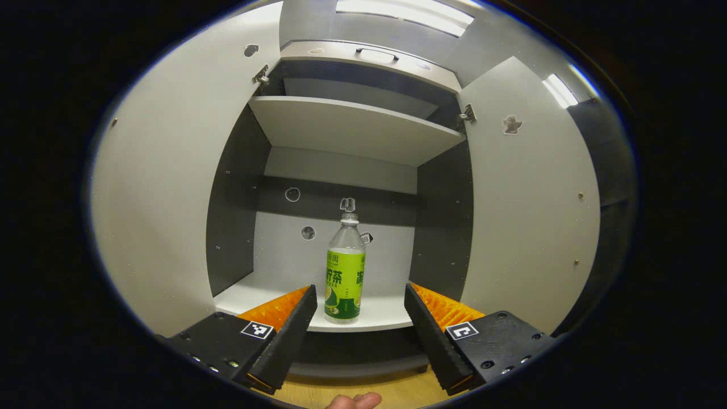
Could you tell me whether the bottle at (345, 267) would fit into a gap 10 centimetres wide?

yep

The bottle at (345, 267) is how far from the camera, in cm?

24.4 centimetres

